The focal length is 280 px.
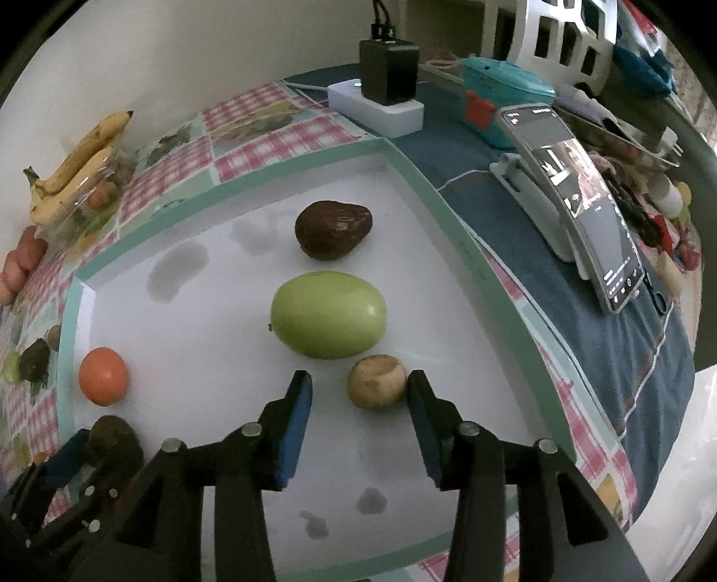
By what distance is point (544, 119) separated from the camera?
13.7 cm

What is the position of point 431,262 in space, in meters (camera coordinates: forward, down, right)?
(0.158, -0.027, 0.044)

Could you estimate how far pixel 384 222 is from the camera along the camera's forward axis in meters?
0.173

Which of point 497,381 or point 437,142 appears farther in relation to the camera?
point 437,142

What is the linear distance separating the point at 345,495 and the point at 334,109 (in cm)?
35.3

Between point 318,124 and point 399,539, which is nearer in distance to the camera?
point 399,539

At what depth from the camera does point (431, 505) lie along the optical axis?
10.3cm

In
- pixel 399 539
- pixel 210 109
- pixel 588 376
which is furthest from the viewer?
pixel 210 109

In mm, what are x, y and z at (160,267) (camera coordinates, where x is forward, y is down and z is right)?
(172, -31, -153)

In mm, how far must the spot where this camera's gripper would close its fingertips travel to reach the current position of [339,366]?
14

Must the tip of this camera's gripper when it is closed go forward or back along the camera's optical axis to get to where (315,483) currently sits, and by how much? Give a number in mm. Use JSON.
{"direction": "back", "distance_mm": 18}

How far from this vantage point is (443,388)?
0.127 metres

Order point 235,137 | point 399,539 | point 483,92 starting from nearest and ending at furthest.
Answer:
point 399,539
point 483,92
point 235,137

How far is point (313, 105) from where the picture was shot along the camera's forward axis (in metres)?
0.269

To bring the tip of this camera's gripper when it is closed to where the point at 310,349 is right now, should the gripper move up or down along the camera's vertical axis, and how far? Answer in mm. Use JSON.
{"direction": "up", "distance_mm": 19}

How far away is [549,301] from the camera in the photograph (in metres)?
0.145

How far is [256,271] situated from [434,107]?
0.290 m

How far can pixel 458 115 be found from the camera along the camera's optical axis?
241mm

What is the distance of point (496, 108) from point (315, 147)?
176 millimetres

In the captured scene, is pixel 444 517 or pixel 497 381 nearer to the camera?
pixel 444 517

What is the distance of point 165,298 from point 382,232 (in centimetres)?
15.7

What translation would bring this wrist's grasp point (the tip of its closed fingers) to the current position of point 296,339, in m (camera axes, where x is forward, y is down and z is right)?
(-0.014, -0.023, -0.027)

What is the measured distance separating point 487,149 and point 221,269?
0.847 feet

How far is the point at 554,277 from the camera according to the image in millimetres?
151

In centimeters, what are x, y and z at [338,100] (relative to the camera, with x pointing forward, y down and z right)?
(24.3, -23.1, -2.1)

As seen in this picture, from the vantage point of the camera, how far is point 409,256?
0.161 meters

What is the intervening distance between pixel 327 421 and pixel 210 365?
0.074 metres
